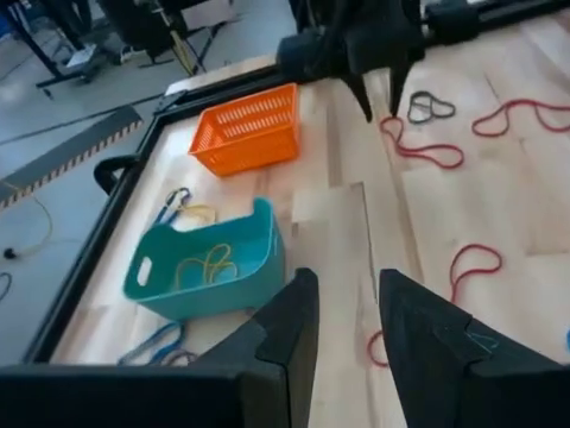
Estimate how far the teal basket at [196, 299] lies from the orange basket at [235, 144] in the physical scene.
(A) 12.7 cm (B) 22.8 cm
B
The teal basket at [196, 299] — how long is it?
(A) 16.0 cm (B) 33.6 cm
A
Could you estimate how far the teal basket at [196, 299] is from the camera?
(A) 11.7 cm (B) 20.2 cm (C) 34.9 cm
C
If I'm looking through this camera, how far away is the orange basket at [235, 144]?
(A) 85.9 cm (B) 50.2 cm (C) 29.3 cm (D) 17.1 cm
B
